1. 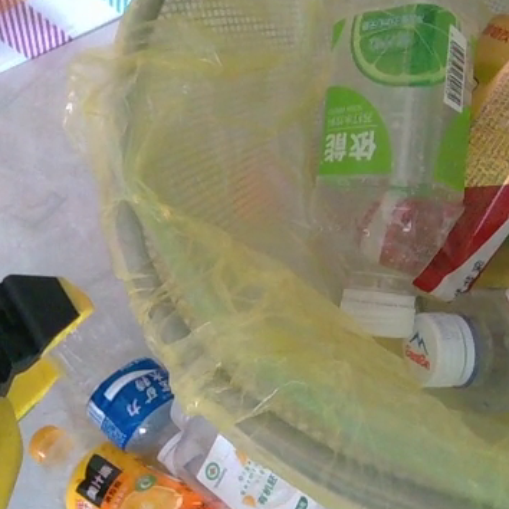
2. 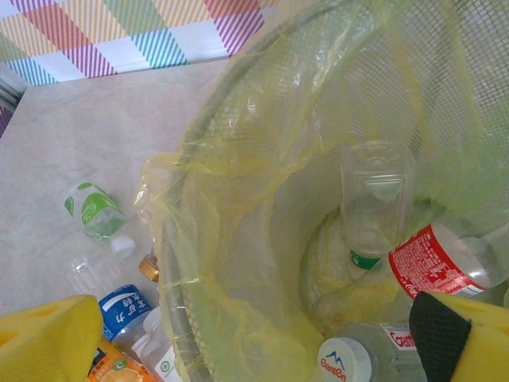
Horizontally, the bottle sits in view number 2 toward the left.
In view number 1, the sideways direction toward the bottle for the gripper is right.
